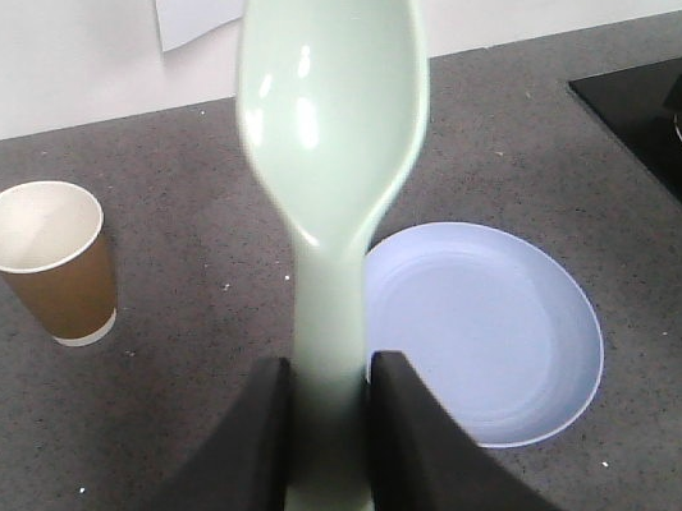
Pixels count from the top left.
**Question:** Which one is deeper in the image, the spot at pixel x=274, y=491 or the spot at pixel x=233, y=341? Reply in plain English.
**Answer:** Probably the spot at pixel x=233, y=341.

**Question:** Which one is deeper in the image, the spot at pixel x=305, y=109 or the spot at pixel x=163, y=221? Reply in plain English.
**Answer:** Probably the spot at pixel x=163, y=221.

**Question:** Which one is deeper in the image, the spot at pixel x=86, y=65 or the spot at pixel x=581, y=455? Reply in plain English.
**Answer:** Probably the spot at pixel x=86, y=65.

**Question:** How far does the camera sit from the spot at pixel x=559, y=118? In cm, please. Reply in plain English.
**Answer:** Depth: 76.9 centimetres.

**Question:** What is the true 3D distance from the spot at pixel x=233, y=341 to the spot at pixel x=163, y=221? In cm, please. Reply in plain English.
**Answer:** Straight line: 15.9 centimetres.

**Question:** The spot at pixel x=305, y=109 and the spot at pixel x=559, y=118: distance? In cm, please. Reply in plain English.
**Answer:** 70.5 centimetres

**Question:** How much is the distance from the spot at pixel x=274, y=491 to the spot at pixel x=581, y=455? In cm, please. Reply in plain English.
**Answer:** Best guess: 49.2 centimetres.

